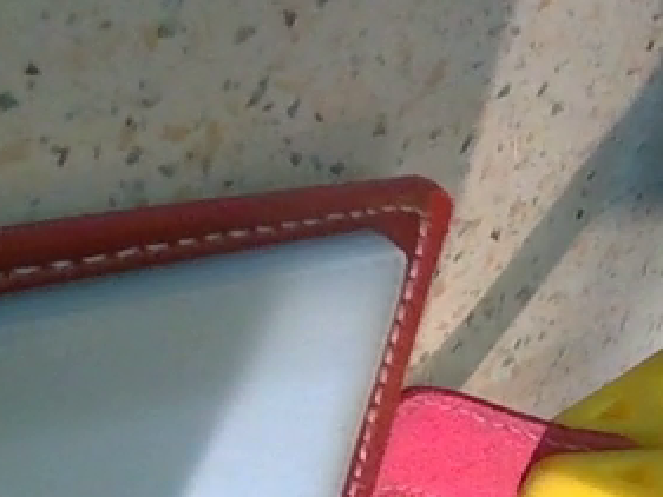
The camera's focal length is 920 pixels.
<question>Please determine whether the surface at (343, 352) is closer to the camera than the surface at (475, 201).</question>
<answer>yes</answer>
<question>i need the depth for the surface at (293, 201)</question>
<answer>approx. 9.4 cm</answer>
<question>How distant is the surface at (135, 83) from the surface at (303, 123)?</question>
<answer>approx. 2.2 cm</answer>
